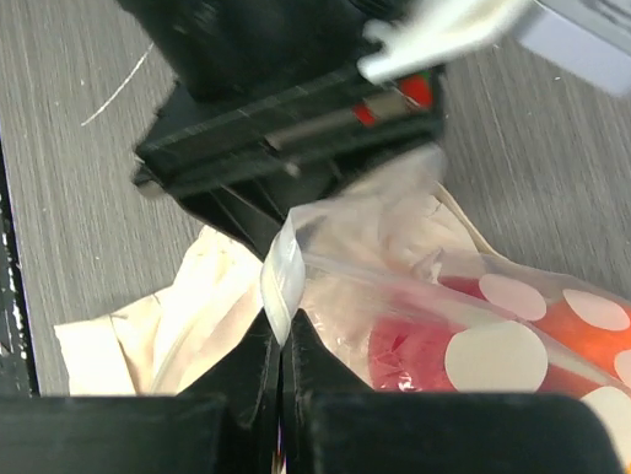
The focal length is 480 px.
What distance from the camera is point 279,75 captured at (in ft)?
0.44

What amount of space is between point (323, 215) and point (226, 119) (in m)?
0.06

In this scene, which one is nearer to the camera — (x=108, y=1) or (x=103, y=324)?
(x=103, y=324)

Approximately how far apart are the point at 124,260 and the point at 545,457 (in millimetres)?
319

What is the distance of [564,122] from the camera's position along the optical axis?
1.007 ft

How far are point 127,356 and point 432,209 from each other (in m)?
0.20

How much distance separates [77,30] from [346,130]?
0.29 meters

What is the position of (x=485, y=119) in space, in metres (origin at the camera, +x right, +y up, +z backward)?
(0.106, 0.073, -0.311)

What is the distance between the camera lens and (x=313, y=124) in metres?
0.14

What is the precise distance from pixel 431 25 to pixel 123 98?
0.27 m

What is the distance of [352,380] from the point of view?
89 millimetres

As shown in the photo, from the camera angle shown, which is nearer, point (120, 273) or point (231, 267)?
point (231, 267)

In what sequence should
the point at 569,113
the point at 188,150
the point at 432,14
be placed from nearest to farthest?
the point at 432,14, the point at 188,150, the point at 569,113

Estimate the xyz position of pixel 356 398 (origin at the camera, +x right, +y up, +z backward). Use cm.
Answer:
(0.3, -1.2, -3.4)

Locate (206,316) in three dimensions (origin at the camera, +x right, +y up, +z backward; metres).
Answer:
(-0.062, -0.045, -0.269)

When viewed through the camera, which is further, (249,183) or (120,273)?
(120,273)

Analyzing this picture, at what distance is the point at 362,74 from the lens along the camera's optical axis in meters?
0.12

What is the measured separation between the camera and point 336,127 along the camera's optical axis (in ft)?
0.45

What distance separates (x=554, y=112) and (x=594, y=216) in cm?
6.9

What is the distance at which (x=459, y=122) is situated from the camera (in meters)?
0.31

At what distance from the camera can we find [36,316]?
12.49 inches

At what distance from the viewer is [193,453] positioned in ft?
0.11

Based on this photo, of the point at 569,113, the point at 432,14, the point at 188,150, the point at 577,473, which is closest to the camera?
the point at 577,473
